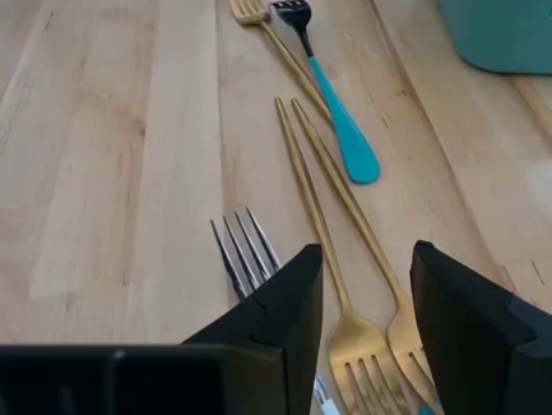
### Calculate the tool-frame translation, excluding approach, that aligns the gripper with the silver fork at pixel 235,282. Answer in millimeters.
left: 59 millimeters and down: 59 millimeters

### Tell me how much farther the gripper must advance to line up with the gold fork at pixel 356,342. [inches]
2.1 inches

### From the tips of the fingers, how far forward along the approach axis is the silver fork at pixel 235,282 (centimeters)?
7.7 centimeters

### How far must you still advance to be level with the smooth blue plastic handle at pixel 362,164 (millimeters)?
143 millimeters

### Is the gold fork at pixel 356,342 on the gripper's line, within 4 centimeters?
no

